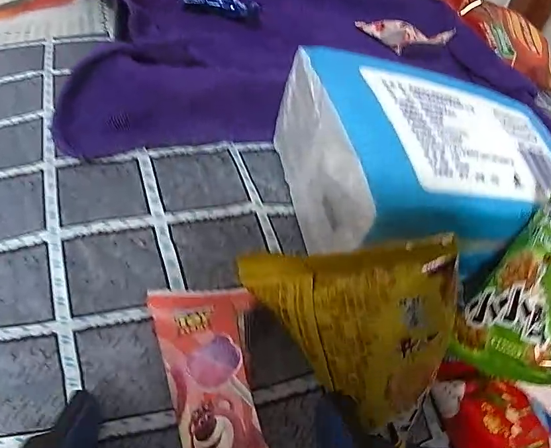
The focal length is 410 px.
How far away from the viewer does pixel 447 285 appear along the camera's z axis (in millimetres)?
98

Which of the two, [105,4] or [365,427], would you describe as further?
[105,4]

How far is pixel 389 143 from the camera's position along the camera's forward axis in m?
0.131

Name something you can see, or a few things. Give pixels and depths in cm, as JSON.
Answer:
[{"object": "green packet", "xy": [526, 309], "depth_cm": 12.2}, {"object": "red packet", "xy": [502, 443], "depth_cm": 11.3}, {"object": "gold pouch", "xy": [374, 324], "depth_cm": 10.6}, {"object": "long flat pink lollipop sachet", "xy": [246, 443], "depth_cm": 9.2}, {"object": "blue rectangular box", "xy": [432, 150], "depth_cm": 13.7}]

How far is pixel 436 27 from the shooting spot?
1.172 ft

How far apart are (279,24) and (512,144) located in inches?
7.74

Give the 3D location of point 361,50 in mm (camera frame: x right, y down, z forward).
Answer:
(71, -138, 297)

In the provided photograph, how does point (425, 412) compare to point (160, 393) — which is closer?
point (160, 393)

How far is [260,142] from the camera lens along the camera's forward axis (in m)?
0.199

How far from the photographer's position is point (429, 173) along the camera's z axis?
12.9 cm

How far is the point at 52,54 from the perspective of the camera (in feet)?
0.683

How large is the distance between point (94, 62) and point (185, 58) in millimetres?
44

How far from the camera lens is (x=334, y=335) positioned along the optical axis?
11.3 cm

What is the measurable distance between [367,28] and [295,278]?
284 mm

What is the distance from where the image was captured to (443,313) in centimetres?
10.0

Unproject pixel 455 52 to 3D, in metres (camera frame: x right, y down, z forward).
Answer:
(0.179, -0.171, 0.346)

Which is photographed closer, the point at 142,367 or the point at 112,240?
the point at 142,367

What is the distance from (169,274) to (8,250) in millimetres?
64
